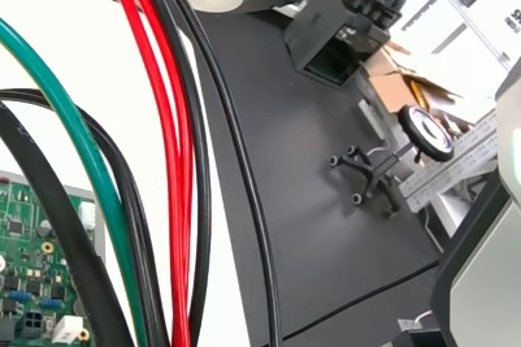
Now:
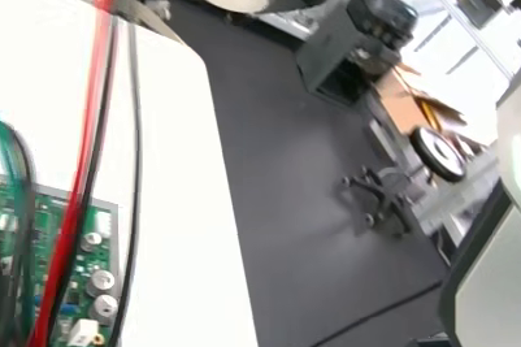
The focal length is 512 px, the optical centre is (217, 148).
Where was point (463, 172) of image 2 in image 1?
[450, 150]
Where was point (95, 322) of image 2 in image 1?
[80, 318]
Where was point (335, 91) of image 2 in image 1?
[324, 70]
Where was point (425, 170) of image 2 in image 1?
[413, 149]
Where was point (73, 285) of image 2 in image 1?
[58, 279]
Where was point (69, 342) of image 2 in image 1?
[53, 339]
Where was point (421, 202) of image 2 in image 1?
[409, 180]
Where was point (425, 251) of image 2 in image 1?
[413, 230]
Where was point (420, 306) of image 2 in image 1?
[407, 283]
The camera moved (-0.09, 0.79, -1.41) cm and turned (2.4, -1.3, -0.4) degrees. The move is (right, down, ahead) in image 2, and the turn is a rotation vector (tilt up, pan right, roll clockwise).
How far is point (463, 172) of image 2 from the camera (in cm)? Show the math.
Same point in image 1: (450, 150)
Lens distortion: small
With the camera's turn undone = (450, 150) rotated by (-2.4, 1.3, 0.4) degrees = (464, 173)
Parallax in x = 464 − 463 = 1 px, too small to triangulate
Depth by eye ≈ 249.5 cm
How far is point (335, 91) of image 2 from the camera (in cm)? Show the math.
Same point in image 1: (324, 70)
Lens distortion: small
With the camera's turn undone = (324, 70) rotated by (-2.4, 1.3, 0.4) degrees = (336, 92)
Parallax in x = 336 − 335 = 1 px, too small to triangulate
Depth by eye ≈ 320.1 cm
